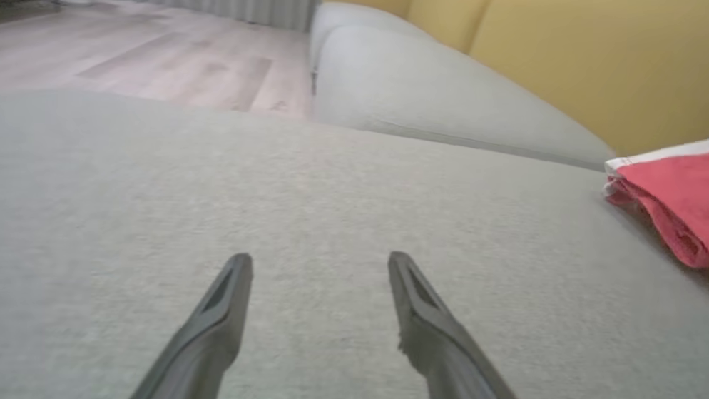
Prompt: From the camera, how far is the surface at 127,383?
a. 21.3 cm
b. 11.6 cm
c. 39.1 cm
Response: b.

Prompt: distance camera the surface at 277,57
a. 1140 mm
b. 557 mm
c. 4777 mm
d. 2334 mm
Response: d.

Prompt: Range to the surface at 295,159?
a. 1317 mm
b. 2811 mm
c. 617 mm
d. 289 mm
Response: d.

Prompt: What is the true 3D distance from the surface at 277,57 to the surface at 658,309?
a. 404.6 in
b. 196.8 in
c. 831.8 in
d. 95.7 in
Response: d.

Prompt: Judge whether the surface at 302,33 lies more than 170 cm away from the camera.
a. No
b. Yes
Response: b.

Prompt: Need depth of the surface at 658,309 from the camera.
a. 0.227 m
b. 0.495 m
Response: a.

